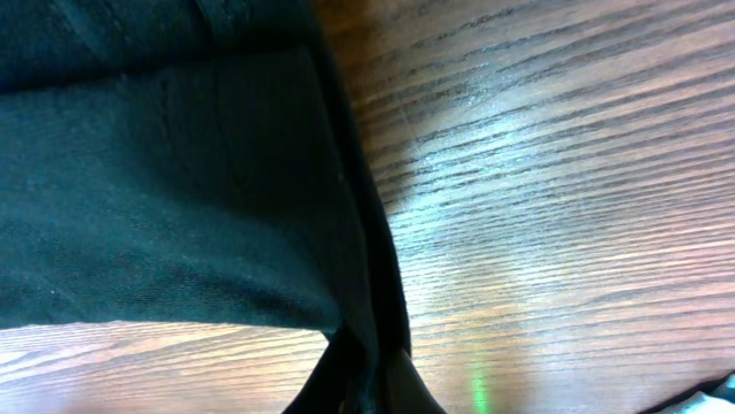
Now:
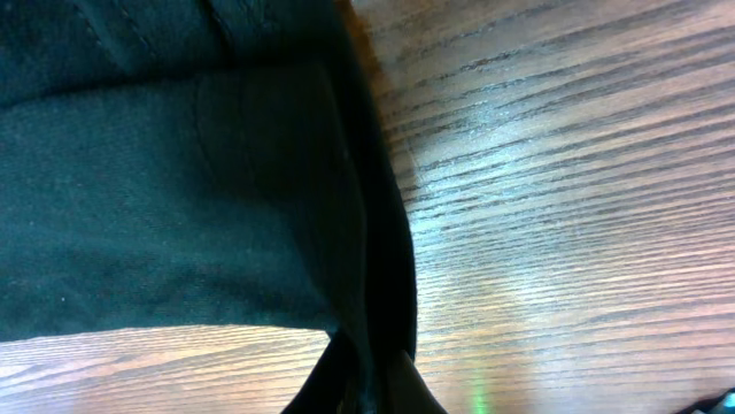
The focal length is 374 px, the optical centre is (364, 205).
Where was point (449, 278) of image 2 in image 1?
[449, 258]
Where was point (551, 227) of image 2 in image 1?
[555, 201]
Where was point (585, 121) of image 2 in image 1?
[592, 84]
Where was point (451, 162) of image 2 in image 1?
[451, 132]
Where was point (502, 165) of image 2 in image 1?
[504, 134]
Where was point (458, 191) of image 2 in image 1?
[458, 164]
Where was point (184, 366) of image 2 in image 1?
[180, 351]
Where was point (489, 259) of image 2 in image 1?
[490, 236]
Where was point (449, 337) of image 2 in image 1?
[449, 319]
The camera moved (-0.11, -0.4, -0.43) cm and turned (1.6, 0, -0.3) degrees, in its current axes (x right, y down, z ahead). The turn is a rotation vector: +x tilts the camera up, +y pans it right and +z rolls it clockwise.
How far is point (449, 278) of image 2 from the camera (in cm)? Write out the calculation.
Match in image 1: (449, 258)
Lens distortion: small
Corrected for the turn = (449, 258) rotated by (-1.6, 0, 0.3) degrees = (449, 269)
Disparity in y = 269 - 278 = -9 px, too small to triangulate
Depth by eye ≈ 12.4 cm
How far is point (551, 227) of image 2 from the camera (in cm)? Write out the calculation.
Match in image 1: (555, 201)
Lens distortion: small
Corrected for the turn = (555, 201) rotated by (-1.6, 0, 0.3) degrees = (555, 212)
Disparity in y = 212 - 227 = -15 px
Pixels from centre = 212 - 205 = 7 px
Depth = (focal length * move down - pixels from centre * move ahead) / disparity = (374 * (-0.4) - 7 * (-0.43)) / (-15) = (-149.6 - (-3.01)) / (-15) = -146.59 / (-15) = 9.8 cm
